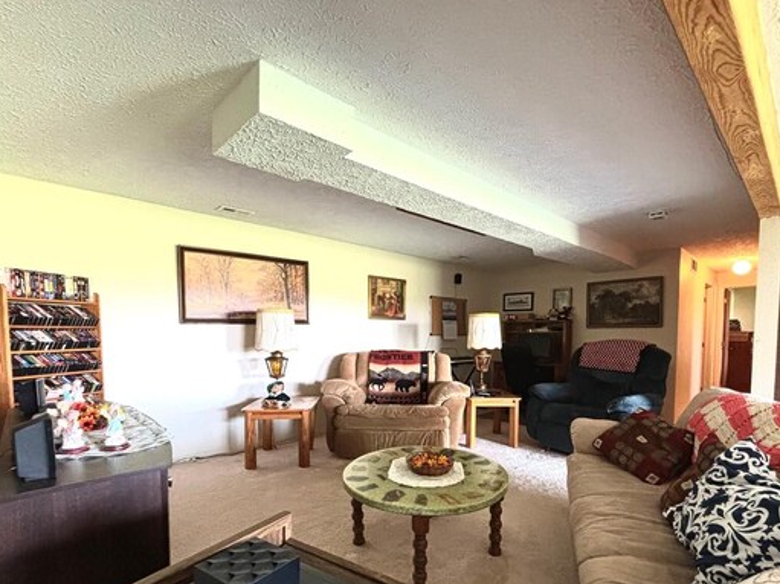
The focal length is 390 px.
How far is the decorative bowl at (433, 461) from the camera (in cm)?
189.4
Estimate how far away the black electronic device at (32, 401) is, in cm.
175.7
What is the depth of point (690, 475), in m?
1.532
